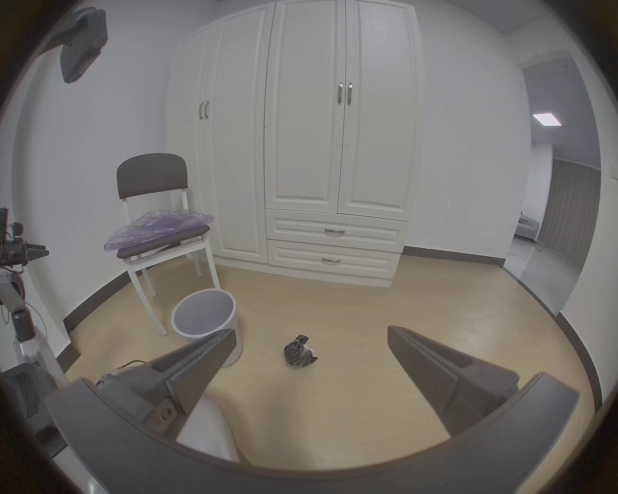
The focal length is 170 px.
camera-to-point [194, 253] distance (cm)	99.6
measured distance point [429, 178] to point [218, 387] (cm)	185.6
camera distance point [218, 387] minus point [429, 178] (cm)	-72.5
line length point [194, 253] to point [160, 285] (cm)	33.8
